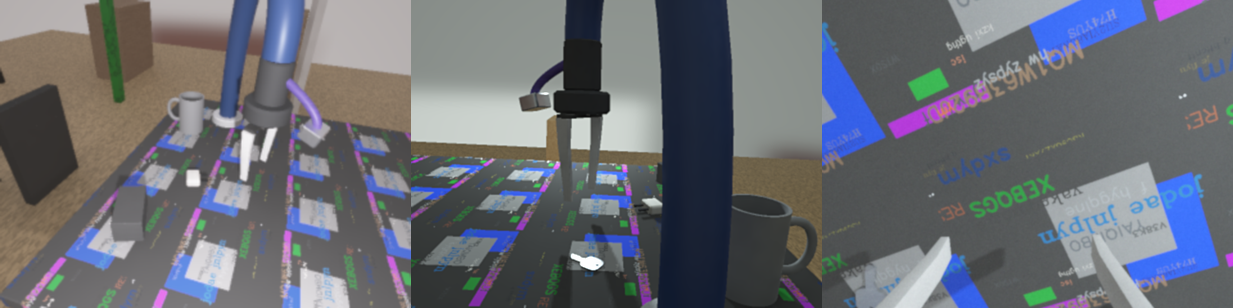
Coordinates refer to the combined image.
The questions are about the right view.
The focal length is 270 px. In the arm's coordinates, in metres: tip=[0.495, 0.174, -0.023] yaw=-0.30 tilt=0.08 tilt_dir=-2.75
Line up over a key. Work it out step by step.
Key: at (869, 291)
Going straight down, the gripper lands at: (1027, 210)
Error right in the picture ~ -0.119 m
Error up in the picture ~ -0.068 m
Picture right, in the arm's axes = (cos(yaw), sin(yaw)) = (cos(-0.30), sin(-0.30)) = (0.955, -0.296)
Picture up, in the arm's axes = (-sin(yaw), cos(yaw)) = (0.296, 0.955)
Move = error right * picture right + error up * picture up = -0.119 * (0.955, -0.296) + (-0.068) * (0.296, 0.955) = (-0.134, -0.030) m
Goal = tip + move = (0.495, 0.174) + (-0.134, -0.030) = (0.361, 0.144) m
Length of the move = sqrt((-0.134)**2 + (-0.030)**2) = 0.137 m
Lined up before the move (within 0.02 m)? 0.137 >= 0.02, so no
